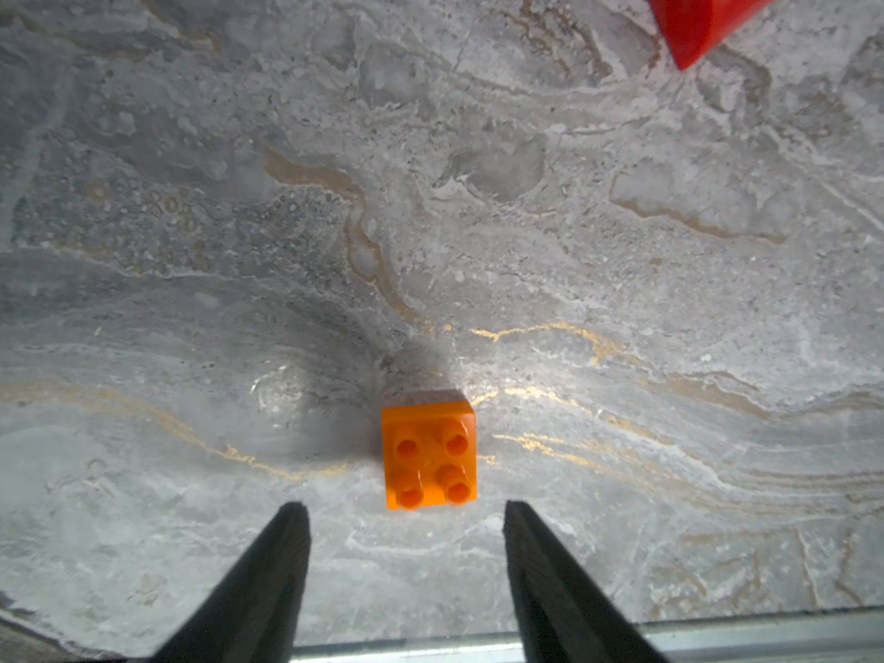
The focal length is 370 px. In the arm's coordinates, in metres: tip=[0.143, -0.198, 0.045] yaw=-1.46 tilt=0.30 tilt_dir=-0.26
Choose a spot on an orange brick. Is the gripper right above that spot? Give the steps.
Orange brick: pixel (429, 434)
Going straight down, the gripper lands at: (399, 463)
Offset right in the picture: about 0.010 m
Offset up in the picture: about 0.008 m
Picture right, in the arm's axes = (cos(yaw), sin(yaw)) = (cos(-1.46), sin(-1.46)) = (0.111, -0.994)
Picture up, in the arm's axes = (-sin(yaw), cos(yaw)) = (0.994, 0.111)
Move = offset right * picture right + offset up * picture up = 0.010 * (0.111, -0.994) + 0.008 * (0.994, 0.111) = (0.009, -0.009) m
Target = tip + move = (0.143, -0.198) + (0.009, -0.009) = (0.152, -0.207) m
Distance to move = sqrt(0.009^2 + (-0.009)^2) = 0.013 m
Lined up (within 0.02 m)? 0.013 < 0.02, so yes
